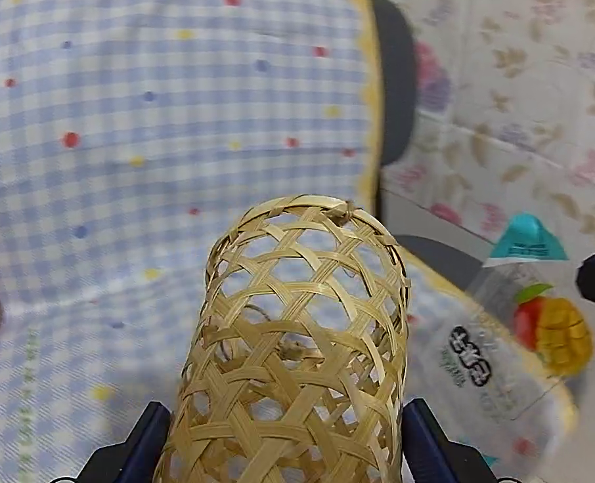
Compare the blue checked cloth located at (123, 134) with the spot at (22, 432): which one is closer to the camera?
The spot at (22, 432)
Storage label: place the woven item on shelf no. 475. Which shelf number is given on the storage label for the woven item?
Shelf no. 475
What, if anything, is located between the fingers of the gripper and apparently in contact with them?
A woven bamboo basket
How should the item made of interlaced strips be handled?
It should be gripped gently so that the thin strips do not bend or snap.
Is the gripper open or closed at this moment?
Partly open, around an object
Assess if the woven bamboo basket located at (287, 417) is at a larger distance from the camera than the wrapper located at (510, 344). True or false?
False
